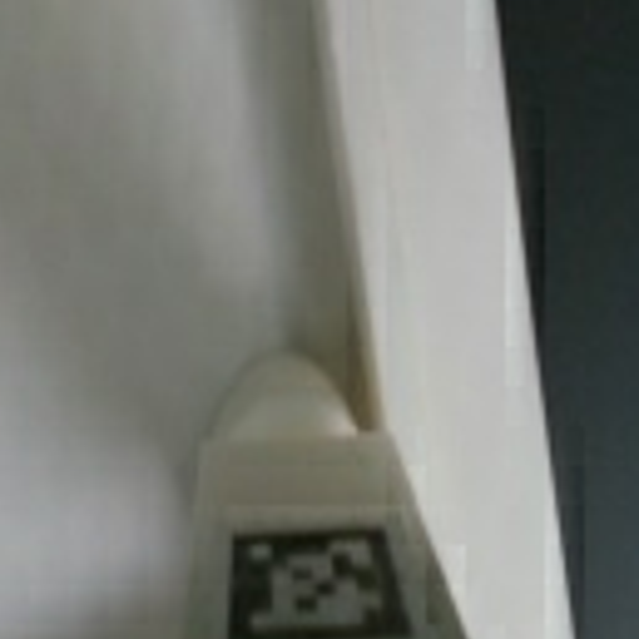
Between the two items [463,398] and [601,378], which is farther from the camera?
[601,378]

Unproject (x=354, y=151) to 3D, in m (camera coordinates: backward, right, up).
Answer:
(-0.130, 0.006, 0.016)

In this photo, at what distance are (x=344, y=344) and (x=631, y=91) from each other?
0.208ft

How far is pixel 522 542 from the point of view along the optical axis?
0.137 m

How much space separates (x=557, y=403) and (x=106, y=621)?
0.313 ft

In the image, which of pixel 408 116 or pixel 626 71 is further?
pixel 626 71

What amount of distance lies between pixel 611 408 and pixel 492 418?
0.043 metres

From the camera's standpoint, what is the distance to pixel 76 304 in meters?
0.151

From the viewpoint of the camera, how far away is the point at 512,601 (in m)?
0.138

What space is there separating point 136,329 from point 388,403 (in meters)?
0.052

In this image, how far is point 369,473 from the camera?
0.103 meters

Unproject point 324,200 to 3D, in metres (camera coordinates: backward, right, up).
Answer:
(-0.154, 0.001, 0.013)

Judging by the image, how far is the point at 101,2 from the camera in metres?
0.148

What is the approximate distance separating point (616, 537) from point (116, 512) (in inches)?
4.08

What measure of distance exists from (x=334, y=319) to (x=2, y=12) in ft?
0.234

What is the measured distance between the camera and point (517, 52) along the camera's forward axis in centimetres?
15.8

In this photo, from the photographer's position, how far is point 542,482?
13.7cm

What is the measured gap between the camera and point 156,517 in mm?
154

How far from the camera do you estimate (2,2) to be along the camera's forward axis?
14.6 centimetres

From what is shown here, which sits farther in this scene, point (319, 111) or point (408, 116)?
point (319, 111)

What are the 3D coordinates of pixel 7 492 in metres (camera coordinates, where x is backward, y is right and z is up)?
(-0.151, -0.062, -0.019)
